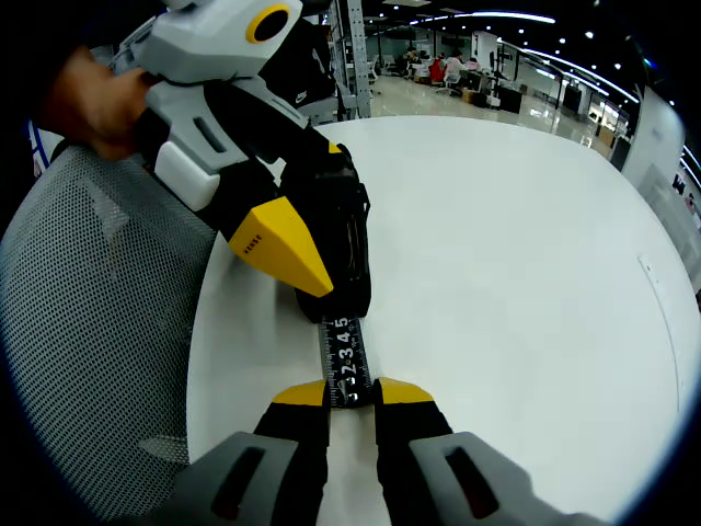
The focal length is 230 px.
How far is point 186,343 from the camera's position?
0.166 metres

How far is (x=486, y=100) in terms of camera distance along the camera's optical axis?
9.294ft

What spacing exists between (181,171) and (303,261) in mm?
66

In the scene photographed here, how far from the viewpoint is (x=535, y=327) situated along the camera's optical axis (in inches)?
5.10

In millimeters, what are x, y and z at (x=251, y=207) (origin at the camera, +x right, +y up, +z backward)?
(-40, 24, -82)

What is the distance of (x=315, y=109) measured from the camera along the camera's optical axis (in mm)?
739

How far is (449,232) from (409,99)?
4.026 metres

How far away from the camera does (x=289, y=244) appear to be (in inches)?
3.56

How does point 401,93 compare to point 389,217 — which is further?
point 401,93

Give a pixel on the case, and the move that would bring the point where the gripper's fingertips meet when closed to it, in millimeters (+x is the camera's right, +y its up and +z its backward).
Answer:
[342,236], offset (-10, 79, 10)

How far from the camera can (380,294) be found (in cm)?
16.1

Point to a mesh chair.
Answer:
[99,329]

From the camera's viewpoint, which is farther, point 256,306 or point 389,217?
point 389,217

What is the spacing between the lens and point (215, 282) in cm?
18.3

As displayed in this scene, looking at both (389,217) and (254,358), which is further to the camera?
(389,217)

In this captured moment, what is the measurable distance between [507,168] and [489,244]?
182 millimetres

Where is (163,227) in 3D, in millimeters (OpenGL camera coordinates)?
(-189, 43, -168)

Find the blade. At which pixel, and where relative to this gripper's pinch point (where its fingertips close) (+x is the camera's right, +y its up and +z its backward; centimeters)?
[344, 354], offset (-1.0, 1.7, 0.7)

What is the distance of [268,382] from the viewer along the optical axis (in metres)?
0.129

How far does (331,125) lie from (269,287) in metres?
0.369
